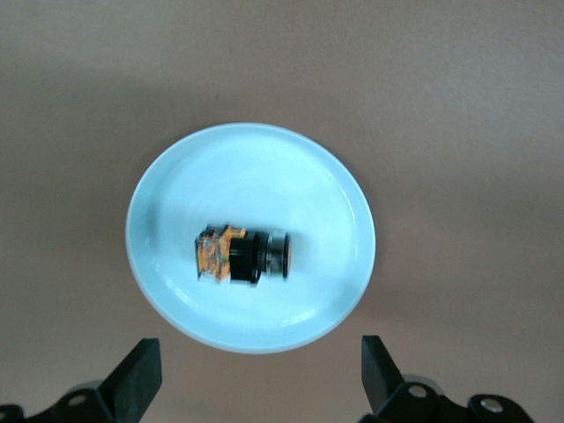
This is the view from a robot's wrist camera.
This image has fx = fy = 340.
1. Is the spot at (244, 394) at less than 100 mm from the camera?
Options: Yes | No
No
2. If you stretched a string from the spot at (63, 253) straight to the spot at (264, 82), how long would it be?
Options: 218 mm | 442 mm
218 mm
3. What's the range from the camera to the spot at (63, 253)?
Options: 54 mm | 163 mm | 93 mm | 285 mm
285 mm
